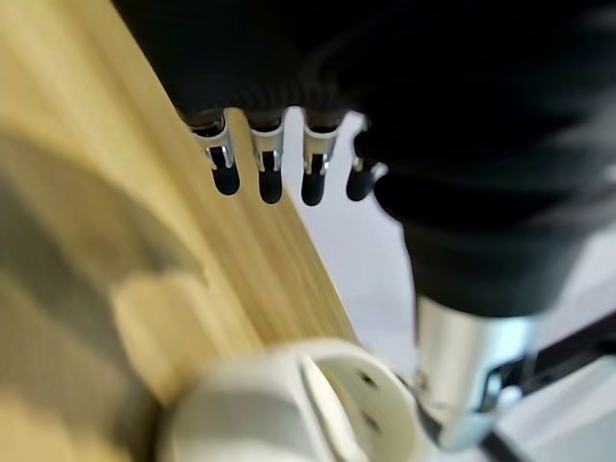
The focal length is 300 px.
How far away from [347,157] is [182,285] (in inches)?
7.26

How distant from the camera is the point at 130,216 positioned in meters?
0.166

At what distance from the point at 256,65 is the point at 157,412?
0.154 metres

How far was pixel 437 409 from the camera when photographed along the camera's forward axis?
0.329 ft

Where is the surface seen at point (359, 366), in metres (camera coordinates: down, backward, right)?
(0.065, -0.167, 0.024)

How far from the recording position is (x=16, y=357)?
94 mm

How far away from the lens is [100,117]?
15.7 centimetres

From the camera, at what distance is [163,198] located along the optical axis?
17.8 cm

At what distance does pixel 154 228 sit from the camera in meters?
0.176

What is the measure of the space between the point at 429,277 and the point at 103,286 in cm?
14.5

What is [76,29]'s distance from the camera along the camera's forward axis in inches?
5.58

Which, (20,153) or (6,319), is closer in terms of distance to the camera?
(6,319)

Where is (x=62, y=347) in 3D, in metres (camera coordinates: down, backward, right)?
(0.037, -0.112, -0.095)

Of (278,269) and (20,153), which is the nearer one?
(20,153)

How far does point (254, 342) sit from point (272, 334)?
1.4 cm

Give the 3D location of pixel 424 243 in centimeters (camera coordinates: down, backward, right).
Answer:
(-0.1, -6.0, 2.2)

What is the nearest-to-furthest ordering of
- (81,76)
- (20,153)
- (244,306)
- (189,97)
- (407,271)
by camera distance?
(189,97) < (20,153) < (81,76) < (244,306) < (407,271)

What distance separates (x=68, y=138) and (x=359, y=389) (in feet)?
0.653

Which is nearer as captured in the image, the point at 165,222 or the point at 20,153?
the point at 20,153

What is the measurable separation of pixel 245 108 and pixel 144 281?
0.126 m

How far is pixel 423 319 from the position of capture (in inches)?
3.37

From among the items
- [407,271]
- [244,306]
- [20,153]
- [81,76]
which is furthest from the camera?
[407,271]

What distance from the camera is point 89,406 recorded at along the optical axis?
11.3 cm
